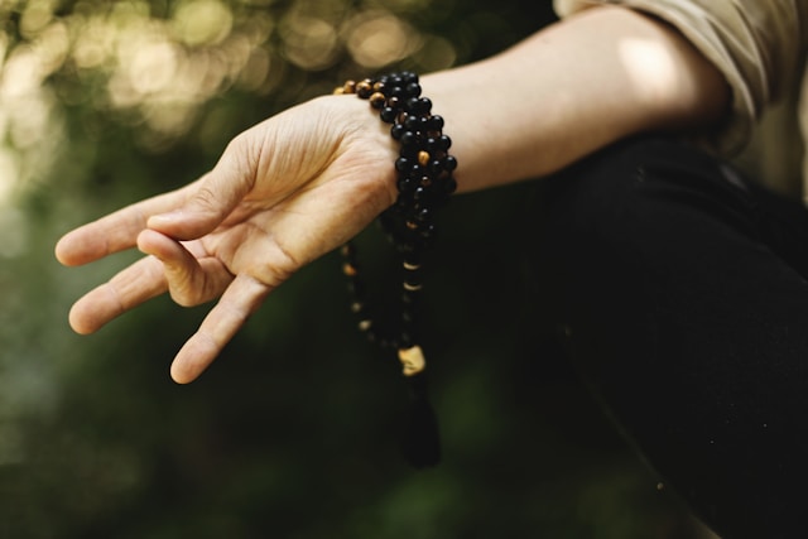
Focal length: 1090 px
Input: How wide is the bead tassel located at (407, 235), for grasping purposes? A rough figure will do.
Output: The bead tassel located at (407, 235) has a width of 50mm.
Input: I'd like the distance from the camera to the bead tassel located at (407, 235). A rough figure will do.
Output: The image puts the bead tassel located at (407, 235) at a depth of 601mm.
